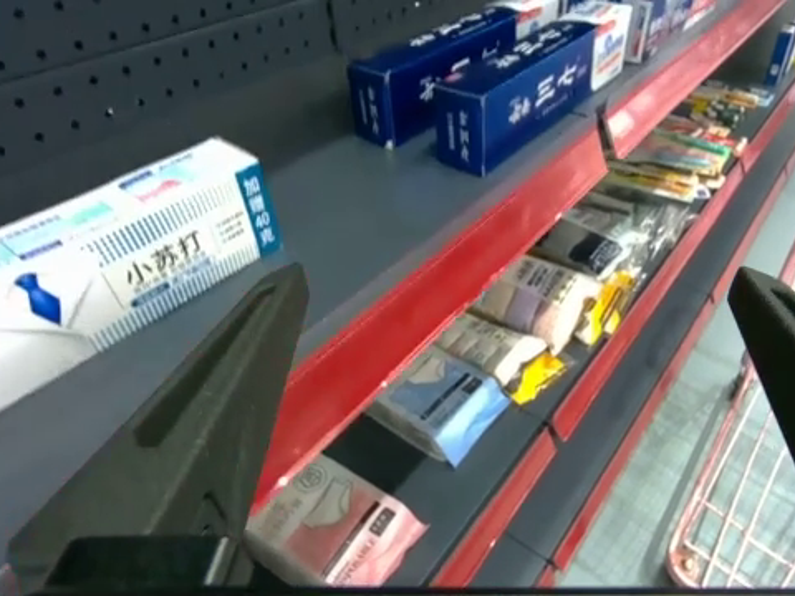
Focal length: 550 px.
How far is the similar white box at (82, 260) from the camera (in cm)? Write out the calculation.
Actual size: about 6.6 cm
Endpoints: (50, 207), (126, 335)
Size in pixels = sqrt((126 - 50)^2 + (335 - 207)^2) = 149 px
Depth = focal length * actual size / size in pixels = 550 * 6.6 / 149 = 24.4 cm
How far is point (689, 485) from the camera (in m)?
1.215
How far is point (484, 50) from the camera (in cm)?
43.1
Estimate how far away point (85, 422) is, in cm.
22.6
